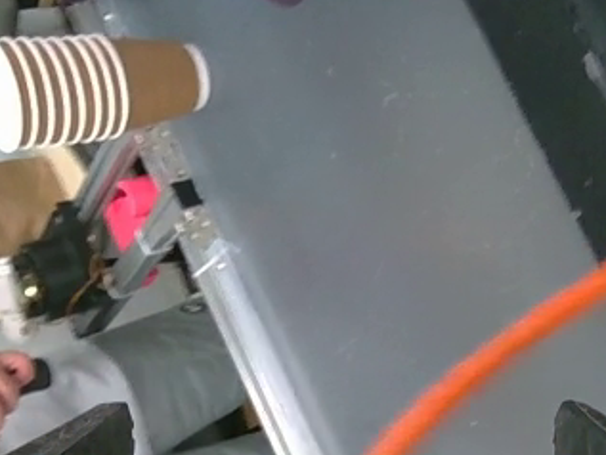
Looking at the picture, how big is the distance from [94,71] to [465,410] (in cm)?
40.4

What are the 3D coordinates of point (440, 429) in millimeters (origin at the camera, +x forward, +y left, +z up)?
(576, -109, -159)

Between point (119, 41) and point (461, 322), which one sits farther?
point (119, 41)

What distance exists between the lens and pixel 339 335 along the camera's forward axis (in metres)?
0.656

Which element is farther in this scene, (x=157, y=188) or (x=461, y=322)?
(x=157, y=188)

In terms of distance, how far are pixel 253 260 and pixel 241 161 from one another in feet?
0.320

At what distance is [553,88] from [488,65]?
0.048m

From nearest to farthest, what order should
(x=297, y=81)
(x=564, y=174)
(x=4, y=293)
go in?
1. (x=564, y=174)
2. (x=297, y=81)
3. (x=4, y=293)

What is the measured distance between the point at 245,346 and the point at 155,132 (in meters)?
0.244

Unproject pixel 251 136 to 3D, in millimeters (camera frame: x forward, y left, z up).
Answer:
(691, 45, 80)

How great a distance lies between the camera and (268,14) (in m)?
0.632

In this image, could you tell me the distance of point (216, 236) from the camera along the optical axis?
78.3 cm

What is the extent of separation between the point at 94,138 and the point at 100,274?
1.233 ft

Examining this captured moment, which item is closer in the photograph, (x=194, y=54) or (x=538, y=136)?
(x=538, y=136)

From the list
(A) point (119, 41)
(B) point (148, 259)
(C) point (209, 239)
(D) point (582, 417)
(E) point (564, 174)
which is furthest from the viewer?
(B) point (148, 259)

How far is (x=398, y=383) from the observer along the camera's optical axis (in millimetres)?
605

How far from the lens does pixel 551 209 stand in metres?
0.453

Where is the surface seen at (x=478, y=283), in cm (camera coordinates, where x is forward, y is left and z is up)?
(51.2, -12.1, -3.9)

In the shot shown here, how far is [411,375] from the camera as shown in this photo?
59.0 cm

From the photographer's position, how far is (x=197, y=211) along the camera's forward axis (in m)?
0.785

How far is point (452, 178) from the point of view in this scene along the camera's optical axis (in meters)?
0.512

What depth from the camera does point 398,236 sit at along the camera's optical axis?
1.860ft

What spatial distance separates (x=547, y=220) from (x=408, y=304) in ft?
0.499
